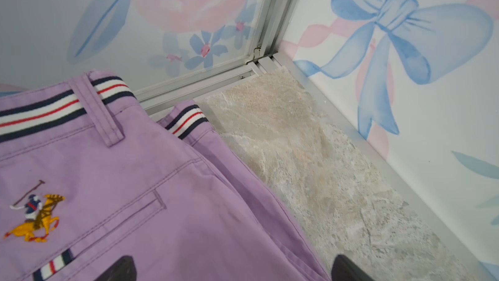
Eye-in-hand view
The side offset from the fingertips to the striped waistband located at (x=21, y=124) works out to 14.0 centimetres left.
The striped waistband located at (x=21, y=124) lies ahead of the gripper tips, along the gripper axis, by 6.5 centimetres.
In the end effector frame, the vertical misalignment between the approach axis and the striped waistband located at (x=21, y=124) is 3.8 centimetres up.
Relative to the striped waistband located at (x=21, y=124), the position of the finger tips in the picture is lower.
